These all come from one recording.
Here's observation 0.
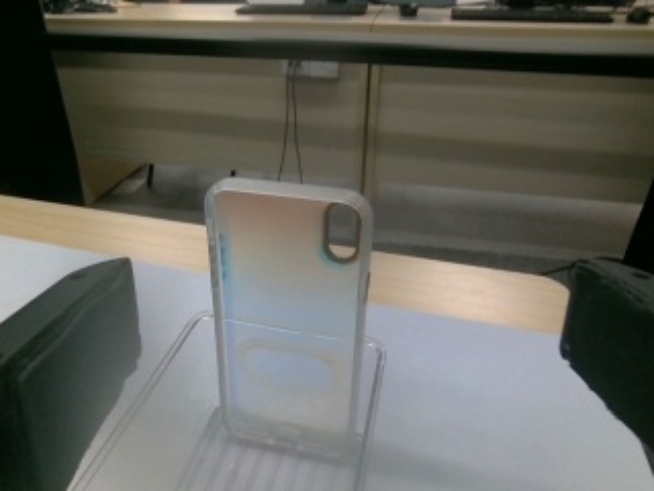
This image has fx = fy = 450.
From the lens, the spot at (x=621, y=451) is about 25 cm away.
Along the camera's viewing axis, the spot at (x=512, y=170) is 141 cm out.
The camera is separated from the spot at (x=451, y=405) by 27 cm.
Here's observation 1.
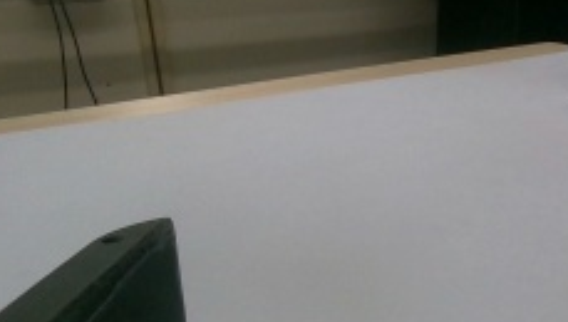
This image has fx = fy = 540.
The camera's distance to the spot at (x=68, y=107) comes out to 148 cm.
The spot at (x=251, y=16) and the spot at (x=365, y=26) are 41 cm apart.
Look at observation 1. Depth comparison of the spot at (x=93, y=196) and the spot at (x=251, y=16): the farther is the spot at (x=251, y=16).
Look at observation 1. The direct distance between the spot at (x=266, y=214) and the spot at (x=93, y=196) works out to 10 cm.
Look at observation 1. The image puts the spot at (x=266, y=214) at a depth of 30 cm.
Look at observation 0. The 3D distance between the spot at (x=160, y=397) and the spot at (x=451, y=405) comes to 18 cm.
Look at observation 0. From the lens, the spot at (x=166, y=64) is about 140 cm away.
